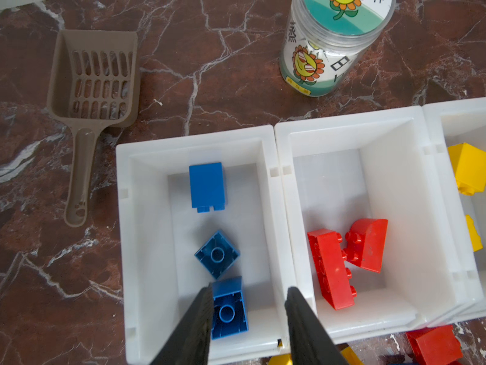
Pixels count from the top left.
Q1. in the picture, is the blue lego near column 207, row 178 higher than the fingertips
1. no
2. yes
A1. 2. yes

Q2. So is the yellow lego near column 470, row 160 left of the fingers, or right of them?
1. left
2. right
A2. 2. right

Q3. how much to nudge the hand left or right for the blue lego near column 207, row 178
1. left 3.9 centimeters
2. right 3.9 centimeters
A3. 1. left 3.9 centimeters

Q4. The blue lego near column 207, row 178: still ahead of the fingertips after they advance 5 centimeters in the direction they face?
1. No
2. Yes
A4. 2. Yes

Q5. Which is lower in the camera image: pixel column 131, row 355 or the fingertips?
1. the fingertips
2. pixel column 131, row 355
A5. 2. pixel column 131, row 355

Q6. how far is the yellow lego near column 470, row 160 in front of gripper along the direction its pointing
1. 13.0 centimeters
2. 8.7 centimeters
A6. 1. 13.0 centimeters

